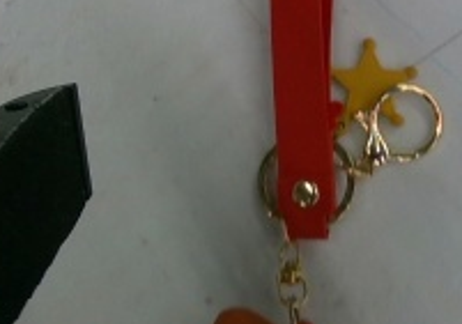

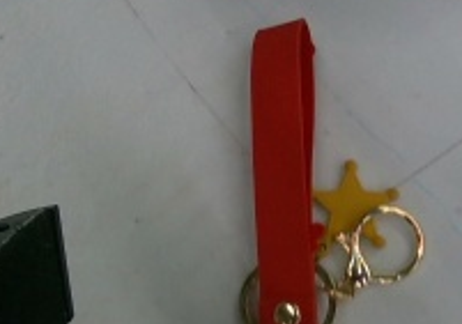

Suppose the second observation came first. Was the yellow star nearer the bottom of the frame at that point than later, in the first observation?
yes

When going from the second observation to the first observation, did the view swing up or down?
down

